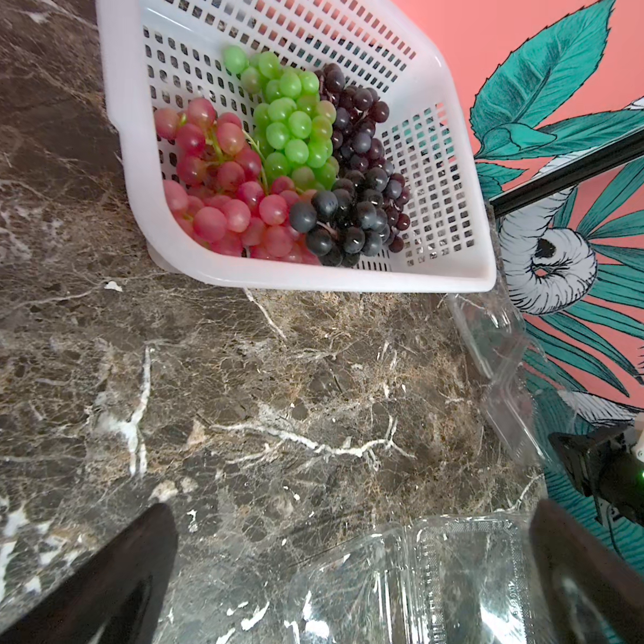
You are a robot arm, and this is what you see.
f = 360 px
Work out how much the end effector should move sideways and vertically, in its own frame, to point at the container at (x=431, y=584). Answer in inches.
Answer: Shift 3.3 inches to the right and 11.9 inches down.
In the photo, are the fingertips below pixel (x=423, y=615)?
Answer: No.
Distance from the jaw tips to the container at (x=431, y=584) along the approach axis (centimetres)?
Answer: Still 14.8 centimetres.
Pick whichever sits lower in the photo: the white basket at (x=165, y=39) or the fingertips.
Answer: In the photo, the fingertips appear lower than the white basket at (x=165, y=39).
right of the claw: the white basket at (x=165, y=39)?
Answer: no
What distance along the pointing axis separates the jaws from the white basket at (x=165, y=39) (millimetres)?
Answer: Approximately 277 millimetres.
